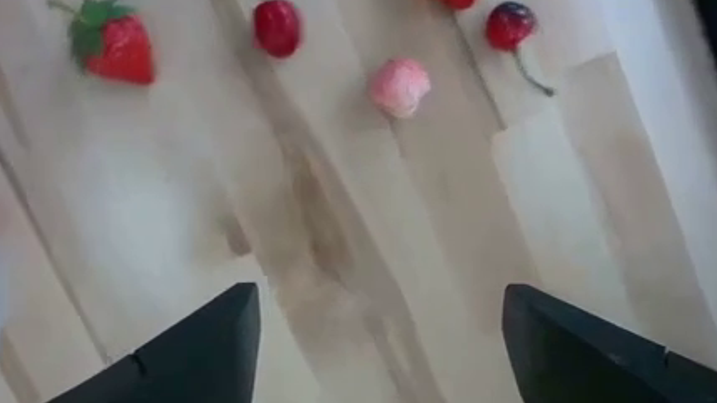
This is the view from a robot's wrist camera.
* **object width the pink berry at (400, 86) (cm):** 2.8
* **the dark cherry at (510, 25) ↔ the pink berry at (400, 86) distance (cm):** 6.5
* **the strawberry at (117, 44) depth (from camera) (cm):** 22.7
